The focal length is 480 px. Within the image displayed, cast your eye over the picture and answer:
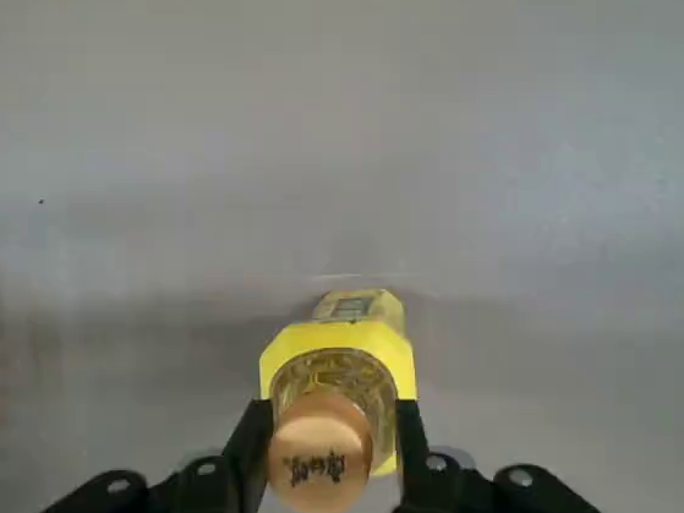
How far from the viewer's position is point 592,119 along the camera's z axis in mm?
322

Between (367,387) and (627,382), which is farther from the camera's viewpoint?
(627,382)

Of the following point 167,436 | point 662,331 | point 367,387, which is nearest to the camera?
point 367,387

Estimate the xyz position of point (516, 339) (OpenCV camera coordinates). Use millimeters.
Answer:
(123, 59, 329)

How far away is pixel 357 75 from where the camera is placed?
0.335 metres

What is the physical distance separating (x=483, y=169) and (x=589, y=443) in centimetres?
20.7

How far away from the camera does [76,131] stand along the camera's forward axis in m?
0.353

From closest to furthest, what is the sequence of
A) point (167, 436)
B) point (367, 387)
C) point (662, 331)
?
point (367, 387) < point (662, 331) < point (167, 436)

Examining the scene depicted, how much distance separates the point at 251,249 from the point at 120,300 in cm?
10.5

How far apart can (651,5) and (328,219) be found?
27.1 cm

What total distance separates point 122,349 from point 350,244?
0.604 ft

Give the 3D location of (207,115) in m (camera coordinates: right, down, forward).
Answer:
(-0.097, -0.101, 0.343)

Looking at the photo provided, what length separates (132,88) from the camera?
13.71 inches

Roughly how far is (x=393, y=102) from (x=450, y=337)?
171 millimetres

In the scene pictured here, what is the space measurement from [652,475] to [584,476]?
0.047 metres

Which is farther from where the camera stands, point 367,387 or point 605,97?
point 605,97

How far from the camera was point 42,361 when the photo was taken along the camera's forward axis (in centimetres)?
36.1

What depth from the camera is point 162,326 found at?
350mm

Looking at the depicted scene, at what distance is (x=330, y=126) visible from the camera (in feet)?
1.105

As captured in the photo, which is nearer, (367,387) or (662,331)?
(367,387)

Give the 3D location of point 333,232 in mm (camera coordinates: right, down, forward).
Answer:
(-6, -17, 338)

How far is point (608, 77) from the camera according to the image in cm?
32.0

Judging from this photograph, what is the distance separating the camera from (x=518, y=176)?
12.86 inches
